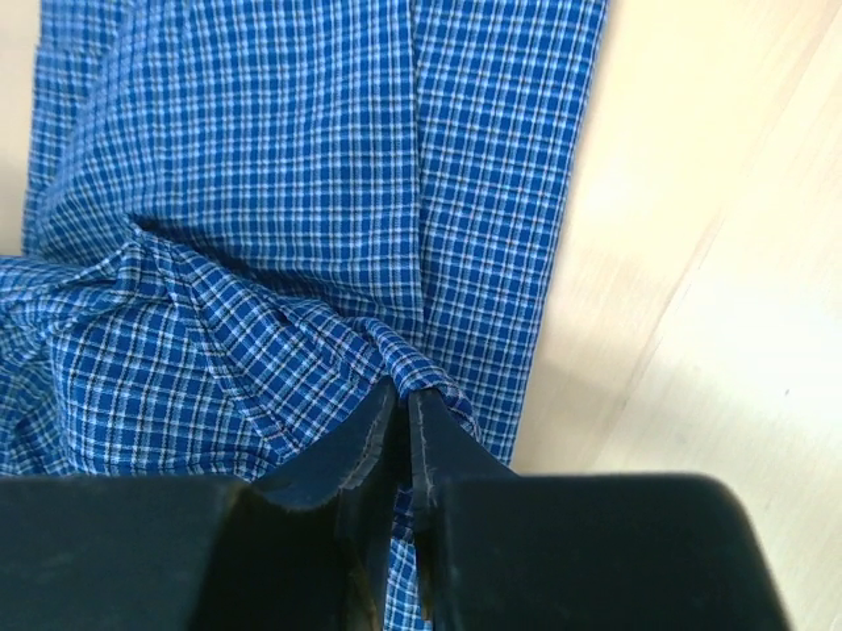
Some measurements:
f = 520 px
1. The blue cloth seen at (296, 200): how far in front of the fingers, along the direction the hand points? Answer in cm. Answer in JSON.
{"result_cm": 8.1}
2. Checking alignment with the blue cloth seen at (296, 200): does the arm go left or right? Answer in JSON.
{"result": "left"}
